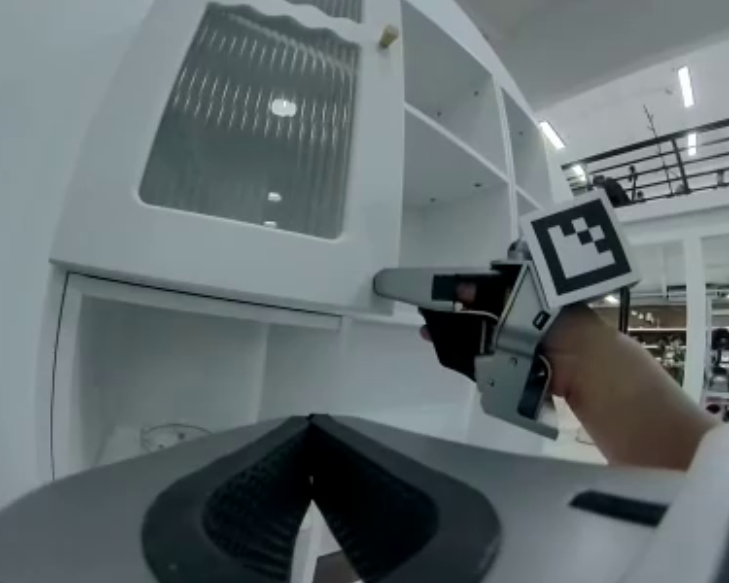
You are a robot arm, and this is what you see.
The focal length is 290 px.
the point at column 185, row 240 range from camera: 20.6cm.
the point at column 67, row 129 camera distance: 26.1cm.
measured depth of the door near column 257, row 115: 24.4cm.
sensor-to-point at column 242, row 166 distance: 23.7cm.
